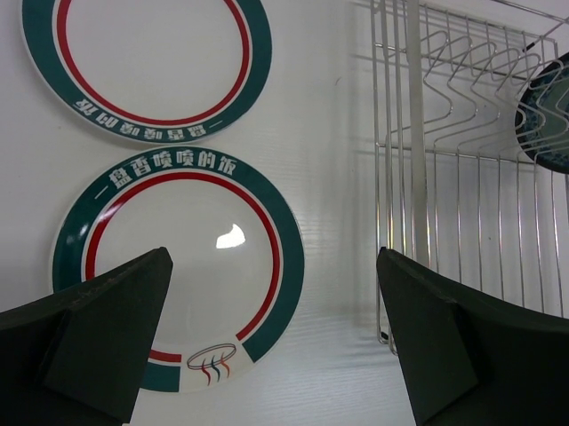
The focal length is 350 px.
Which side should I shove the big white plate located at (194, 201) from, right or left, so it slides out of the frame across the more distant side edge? left
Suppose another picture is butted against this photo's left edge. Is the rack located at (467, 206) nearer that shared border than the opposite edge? no
